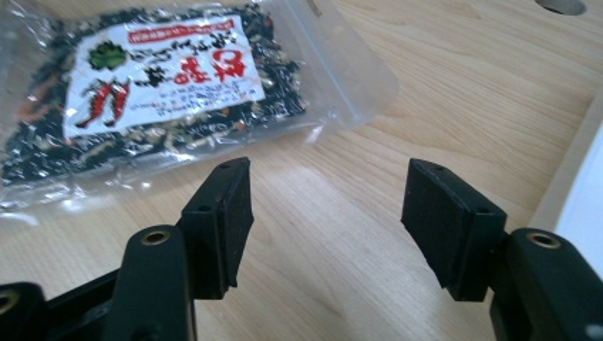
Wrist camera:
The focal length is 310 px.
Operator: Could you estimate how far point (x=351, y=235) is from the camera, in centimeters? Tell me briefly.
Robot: The range from the camera to point (x=351, y=235) is 16 cm.
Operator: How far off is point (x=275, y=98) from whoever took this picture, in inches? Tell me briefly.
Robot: The estimated depth of point (x=275, y=98) from the camera is 8 in.
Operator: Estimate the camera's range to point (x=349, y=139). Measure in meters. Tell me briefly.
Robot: Looking through the camera, point (x=349, y=139) is about 0.20 m away.
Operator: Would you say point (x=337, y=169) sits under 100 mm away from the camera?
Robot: no
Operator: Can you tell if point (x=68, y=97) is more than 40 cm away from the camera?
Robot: no
